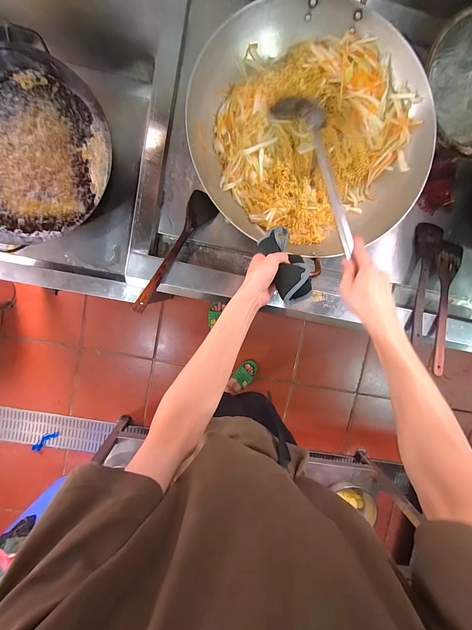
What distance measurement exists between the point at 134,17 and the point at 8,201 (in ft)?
2.00

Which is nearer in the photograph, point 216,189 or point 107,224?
point 216,189

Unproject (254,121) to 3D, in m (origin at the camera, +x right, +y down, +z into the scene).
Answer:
(0.039, -0.408, 0.545)

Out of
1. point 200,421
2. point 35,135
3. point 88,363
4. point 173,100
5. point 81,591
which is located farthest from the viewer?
point 88,363

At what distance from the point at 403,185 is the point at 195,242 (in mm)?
496

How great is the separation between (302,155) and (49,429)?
5.903 ft

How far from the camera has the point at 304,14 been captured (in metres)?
0.52

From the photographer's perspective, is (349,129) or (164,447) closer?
(164,447)

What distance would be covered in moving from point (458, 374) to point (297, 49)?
1.99m

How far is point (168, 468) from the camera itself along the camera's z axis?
31.2cm

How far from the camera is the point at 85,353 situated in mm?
1410

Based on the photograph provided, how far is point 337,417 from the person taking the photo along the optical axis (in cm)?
165.3

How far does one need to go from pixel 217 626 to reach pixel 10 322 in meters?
1.68

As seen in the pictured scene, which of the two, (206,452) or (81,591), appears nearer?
(81,591)

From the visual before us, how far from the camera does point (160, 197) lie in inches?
25.19

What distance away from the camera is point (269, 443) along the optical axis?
0.54 m

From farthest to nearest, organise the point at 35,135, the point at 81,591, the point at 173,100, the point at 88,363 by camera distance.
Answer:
the point at 88,363 → the point at 35,135 → the point at 173,100 → the point at 81,591

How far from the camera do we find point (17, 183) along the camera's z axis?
0.72 metres

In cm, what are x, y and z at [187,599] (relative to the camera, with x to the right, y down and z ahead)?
(-3.4, 20.3, 18.4)

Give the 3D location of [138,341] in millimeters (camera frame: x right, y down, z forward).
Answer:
(-544, 148, 1437)

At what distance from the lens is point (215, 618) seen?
0.576 ft

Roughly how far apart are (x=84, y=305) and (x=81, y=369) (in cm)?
35.9

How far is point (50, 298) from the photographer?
1.33 m
